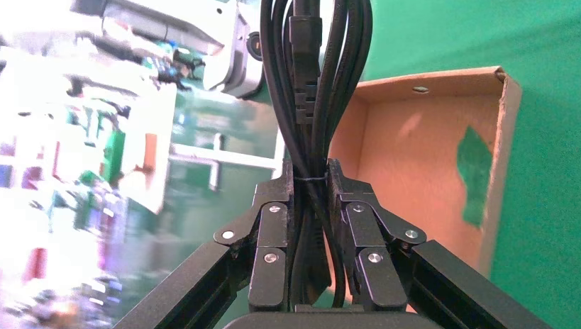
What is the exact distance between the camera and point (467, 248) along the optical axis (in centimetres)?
26.4

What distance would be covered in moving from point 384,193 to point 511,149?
4.92 inches

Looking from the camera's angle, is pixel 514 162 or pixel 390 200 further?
pixel 390 200

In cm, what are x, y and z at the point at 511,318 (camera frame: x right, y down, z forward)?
(5.4, 3.8, 7.4)

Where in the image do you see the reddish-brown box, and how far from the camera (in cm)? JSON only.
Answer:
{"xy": [417, 157], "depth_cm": 30.5}

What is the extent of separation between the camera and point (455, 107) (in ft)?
0.912

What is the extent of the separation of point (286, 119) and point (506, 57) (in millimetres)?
217

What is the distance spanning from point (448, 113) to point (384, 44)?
112 mm

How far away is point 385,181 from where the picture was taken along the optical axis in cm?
33.2

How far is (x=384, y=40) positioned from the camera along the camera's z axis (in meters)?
0.342

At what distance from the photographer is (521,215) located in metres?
0.235

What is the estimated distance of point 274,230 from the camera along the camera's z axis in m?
0.105

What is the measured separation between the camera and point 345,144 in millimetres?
352

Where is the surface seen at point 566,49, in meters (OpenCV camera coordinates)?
(0.199, -0.083, 0.220)

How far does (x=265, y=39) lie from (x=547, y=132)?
0.222 meters

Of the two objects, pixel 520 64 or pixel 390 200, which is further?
pixel 390 200

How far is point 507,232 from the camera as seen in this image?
0.790 ft

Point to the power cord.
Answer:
[318, 79]
